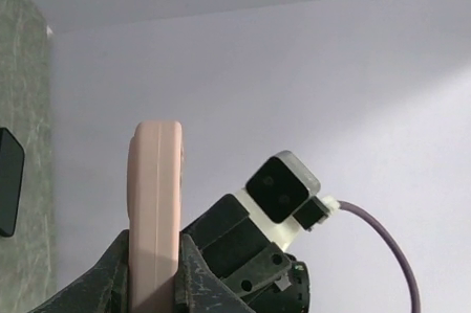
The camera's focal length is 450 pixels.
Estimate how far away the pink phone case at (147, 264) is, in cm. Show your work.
Physical size ≈ 1.1 cm
Opposite edges: (130, 264), (177, 266)
Size in pixels = √((177 - 130)² + (266 - 264)²) = 47 px
Depth = focal length · physical size / size in pixels = 450 · 1.1 / 47 = 10.5 cm
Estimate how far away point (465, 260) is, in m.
0.85
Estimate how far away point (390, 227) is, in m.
0.86
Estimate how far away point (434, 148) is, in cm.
87.2
